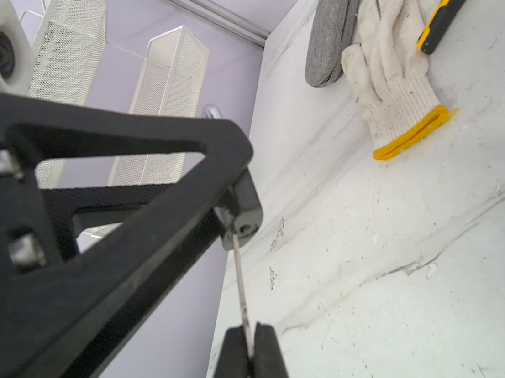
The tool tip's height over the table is 16.4 centimeters.
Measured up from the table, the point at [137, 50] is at 24.7 centimeters.
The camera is 21.0 centimeters above the table.
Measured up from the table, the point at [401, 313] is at 0.0 centimeters.
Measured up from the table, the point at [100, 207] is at 21.5 centimeters.
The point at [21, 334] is 21.8 centimeters above the table.
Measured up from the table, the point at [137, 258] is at 20.2 centimeters.
